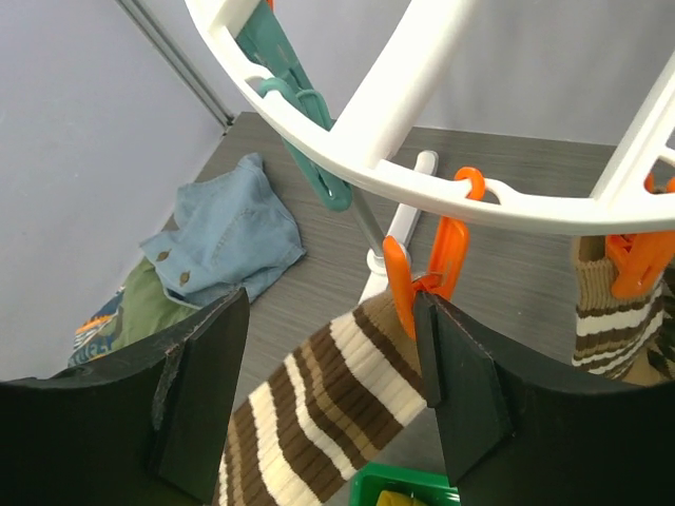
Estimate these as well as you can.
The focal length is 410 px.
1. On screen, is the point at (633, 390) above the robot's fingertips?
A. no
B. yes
A.
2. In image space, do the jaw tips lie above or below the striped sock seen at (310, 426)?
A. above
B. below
A.
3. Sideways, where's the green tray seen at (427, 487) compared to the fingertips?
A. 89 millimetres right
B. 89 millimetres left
A.
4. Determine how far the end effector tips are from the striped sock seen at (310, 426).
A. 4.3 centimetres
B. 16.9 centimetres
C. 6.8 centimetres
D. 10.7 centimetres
C.
